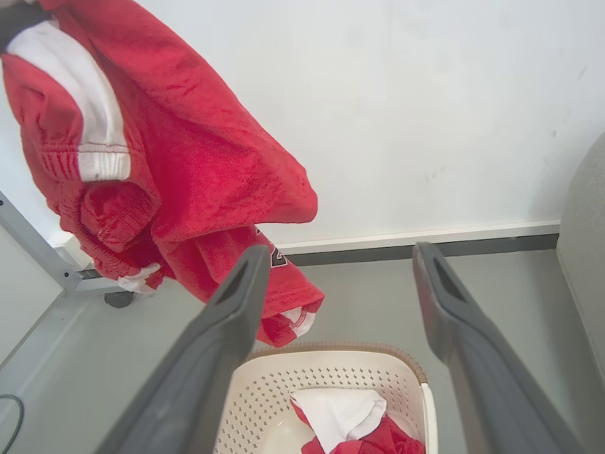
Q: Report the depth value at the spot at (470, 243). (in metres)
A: about 0.731 metres
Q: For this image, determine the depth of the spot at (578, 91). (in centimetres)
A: about 51.6 centimetres
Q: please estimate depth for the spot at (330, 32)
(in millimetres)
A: about 580 millimetres
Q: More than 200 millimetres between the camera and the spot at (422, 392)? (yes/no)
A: yes
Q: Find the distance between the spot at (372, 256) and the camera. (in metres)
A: about 0.827 metres
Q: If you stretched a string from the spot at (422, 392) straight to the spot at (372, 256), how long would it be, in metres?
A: about 0.423 metres
